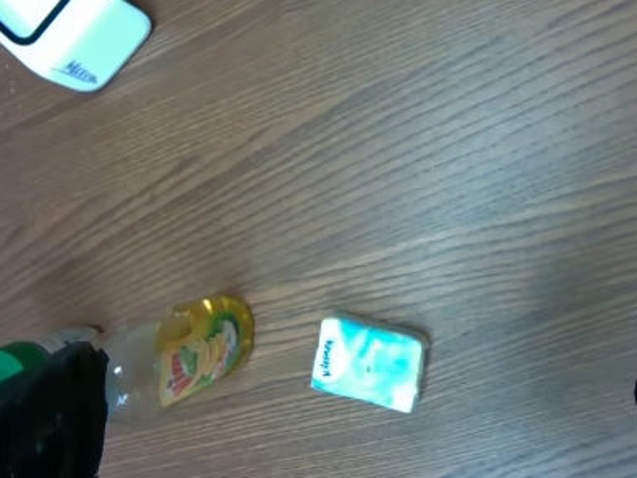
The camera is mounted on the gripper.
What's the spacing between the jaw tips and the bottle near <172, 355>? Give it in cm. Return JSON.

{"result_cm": 27.3}

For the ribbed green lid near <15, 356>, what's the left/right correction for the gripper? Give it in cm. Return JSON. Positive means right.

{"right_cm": -26.3}

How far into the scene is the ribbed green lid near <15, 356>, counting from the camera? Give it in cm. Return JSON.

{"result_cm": 37.4}

